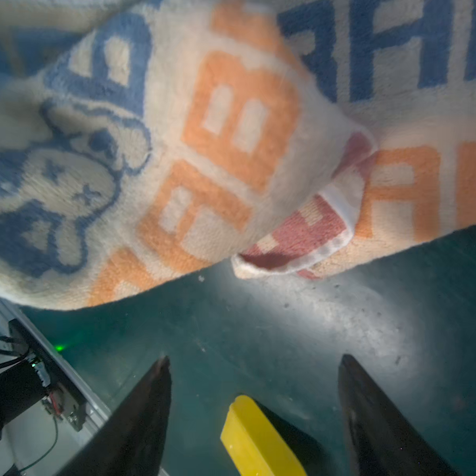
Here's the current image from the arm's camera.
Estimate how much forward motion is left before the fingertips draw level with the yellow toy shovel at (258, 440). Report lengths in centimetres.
About 4.4 cm.
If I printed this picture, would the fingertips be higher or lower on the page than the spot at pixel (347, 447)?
Higher.
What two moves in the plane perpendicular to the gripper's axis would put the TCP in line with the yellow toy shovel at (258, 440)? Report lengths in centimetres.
0.8 cm to the right, 13.1 cm down.
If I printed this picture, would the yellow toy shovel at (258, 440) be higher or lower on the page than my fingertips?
Lower.
